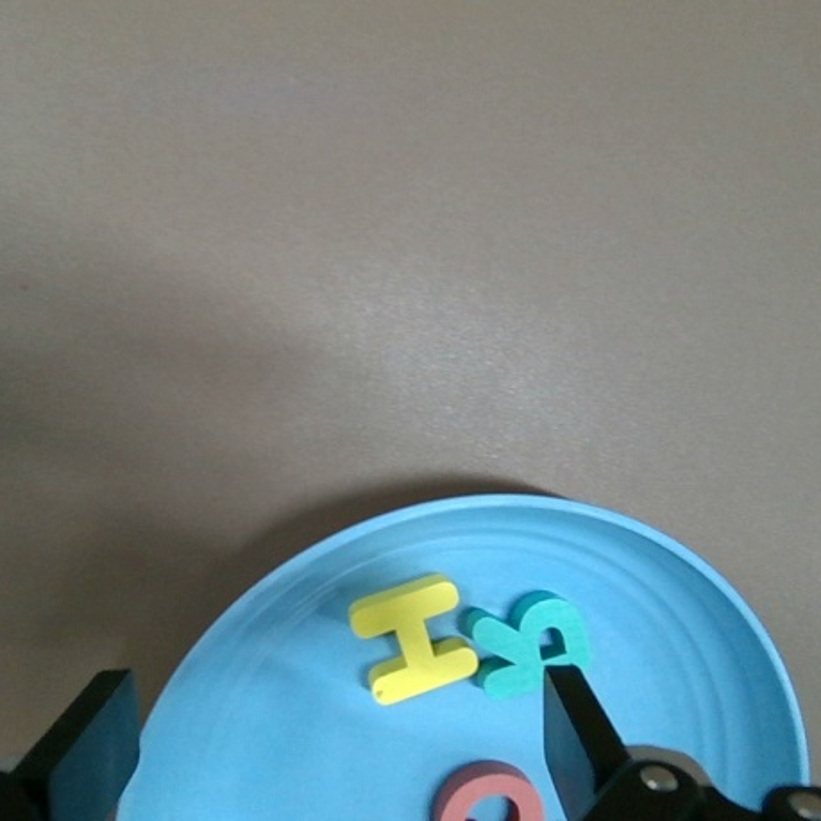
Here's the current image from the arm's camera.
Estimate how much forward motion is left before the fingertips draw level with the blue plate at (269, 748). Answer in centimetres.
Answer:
Around 2.8 centimetres forward.
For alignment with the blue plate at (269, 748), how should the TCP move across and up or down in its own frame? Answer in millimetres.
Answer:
Go 22 millimetres to the left and 35 millimetres down.
